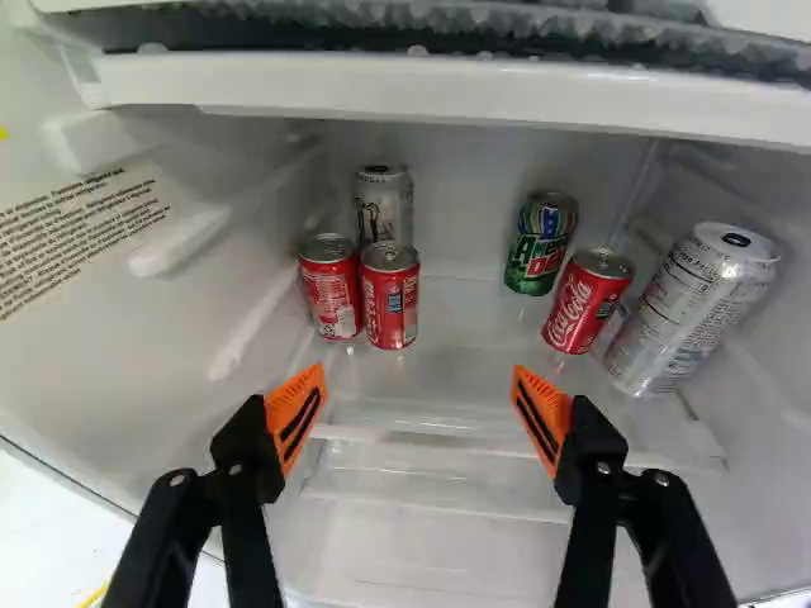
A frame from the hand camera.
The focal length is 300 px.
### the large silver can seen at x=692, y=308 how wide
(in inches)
2.7in

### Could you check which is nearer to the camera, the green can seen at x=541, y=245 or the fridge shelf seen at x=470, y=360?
the green can

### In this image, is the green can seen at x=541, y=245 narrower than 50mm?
no

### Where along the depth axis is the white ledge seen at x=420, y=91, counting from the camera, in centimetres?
10.4cm

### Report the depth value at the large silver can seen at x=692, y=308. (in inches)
8.7in

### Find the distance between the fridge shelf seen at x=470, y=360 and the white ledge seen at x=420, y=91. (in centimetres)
33.6cm

